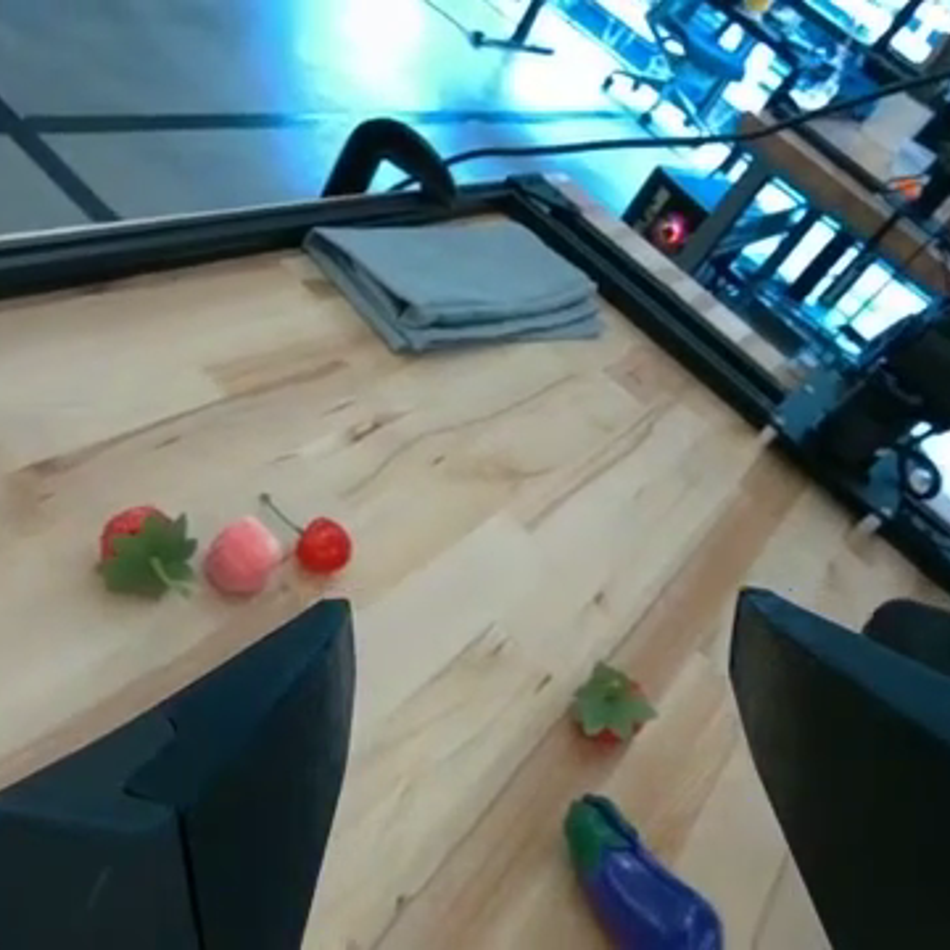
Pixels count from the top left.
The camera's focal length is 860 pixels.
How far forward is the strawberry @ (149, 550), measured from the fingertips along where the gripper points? 19.8cm forward.
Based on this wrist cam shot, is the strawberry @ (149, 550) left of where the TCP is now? yes
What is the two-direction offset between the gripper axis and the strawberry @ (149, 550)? 12.8cm left, then 7.8cm down.
